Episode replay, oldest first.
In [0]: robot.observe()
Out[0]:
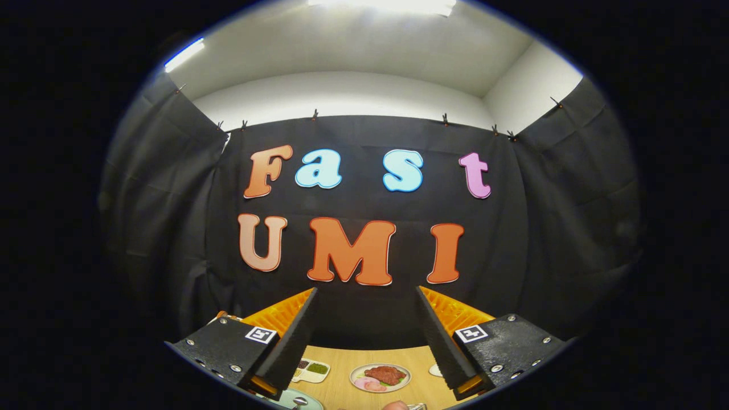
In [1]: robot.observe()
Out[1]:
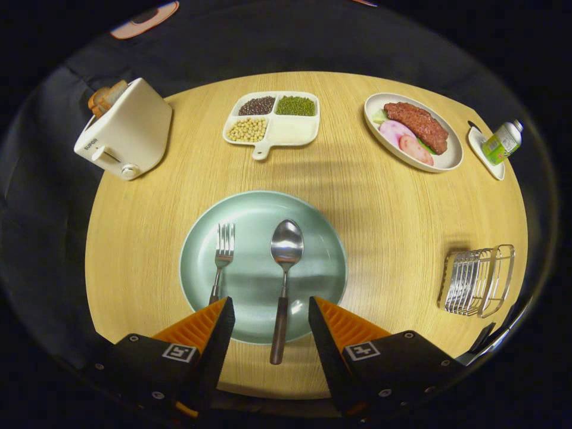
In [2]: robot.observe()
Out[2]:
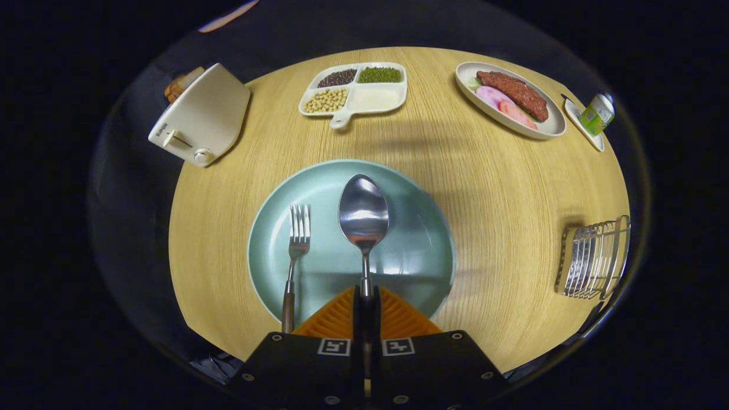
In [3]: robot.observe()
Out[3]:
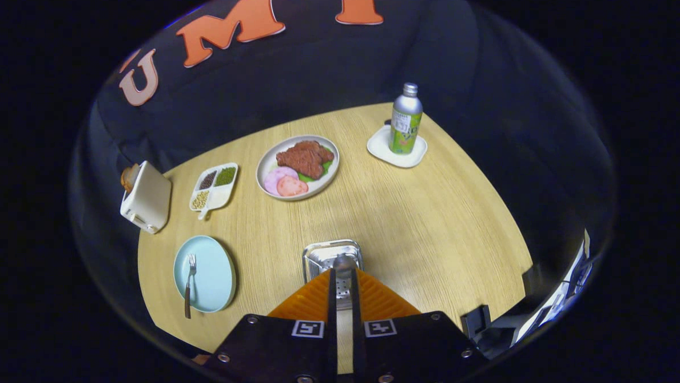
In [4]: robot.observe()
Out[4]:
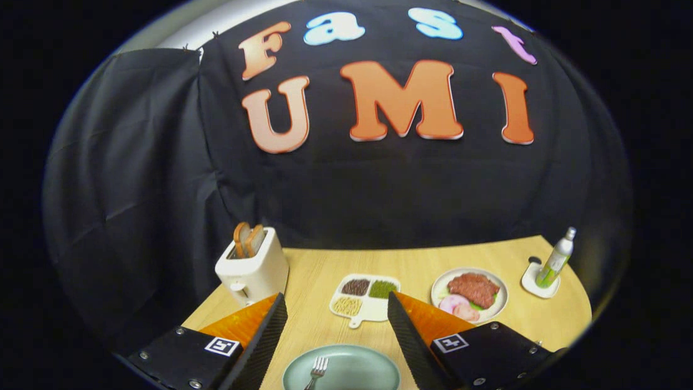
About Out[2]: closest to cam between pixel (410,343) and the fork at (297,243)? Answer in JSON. {"result": "pixel (410,343)"}
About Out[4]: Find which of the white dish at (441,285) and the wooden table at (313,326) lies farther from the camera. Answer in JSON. {"result": "white dish"}
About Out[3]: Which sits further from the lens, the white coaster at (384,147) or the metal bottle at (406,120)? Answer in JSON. {"result": "white coaster"}
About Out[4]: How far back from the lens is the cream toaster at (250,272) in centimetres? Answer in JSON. {"result_cm": 34.3}
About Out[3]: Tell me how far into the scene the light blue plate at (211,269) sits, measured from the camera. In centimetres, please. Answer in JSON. {"result_cm": 30.0}
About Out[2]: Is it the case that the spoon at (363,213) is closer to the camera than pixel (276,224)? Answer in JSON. {"result": true}
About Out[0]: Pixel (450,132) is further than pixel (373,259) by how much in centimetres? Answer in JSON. {"result_cm": 14.5}
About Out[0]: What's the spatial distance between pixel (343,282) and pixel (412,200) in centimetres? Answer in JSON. {"result_cm": 48.4}
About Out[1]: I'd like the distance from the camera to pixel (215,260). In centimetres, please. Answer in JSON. {"result_cm": 24.1}
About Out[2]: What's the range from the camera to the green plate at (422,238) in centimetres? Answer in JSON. {"result_cm": 17.5}
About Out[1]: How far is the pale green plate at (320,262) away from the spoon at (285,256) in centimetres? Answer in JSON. {"result_cm": 4.4}
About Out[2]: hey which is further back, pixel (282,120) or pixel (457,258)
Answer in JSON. {"result": "pixel (282,120)"}
